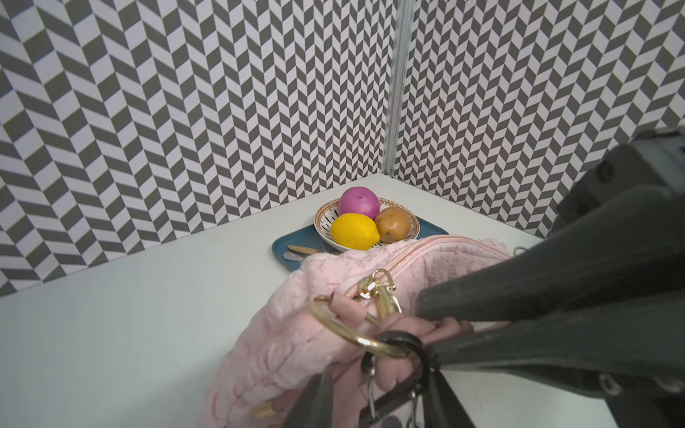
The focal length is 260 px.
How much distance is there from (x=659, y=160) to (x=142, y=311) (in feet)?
1.542

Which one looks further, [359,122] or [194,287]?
[359,122]

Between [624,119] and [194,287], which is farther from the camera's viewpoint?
[624,119]

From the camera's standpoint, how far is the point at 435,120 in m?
0.702

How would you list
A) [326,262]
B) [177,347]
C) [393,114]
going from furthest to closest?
[393,114], [177,347], [326,262]

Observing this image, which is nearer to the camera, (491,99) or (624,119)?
(624,119)

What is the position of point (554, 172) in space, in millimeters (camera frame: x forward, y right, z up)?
(535, 454, 84)

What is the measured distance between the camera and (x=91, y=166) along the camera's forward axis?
0.399 metres

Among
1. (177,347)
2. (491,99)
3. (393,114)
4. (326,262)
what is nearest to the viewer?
(326,262)

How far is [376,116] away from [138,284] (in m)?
0.639

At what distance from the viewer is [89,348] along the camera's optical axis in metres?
0.298

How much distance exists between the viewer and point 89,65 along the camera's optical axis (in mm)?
369

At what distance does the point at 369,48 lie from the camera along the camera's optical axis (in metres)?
0.646

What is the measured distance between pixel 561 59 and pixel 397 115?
378 mm

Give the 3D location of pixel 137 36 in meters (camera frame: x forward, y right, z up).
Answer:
(0.383, -0.281, 0.227)

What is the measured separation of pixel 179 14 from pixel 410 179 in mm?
628

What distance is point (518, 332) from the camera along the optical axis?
76mm

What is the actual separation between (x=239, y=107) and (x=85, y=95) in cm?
20.1

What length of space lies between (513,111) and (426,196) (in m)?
0.257

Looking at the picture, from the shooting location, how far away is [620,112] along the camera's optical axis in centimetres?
44.8

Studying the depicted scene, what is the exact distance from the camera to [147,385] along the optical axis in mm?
264

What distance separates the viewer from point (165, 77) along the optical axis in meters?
0.416

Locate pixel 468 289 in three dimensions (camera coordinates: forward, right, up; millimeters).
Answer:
(86, 44, -25)
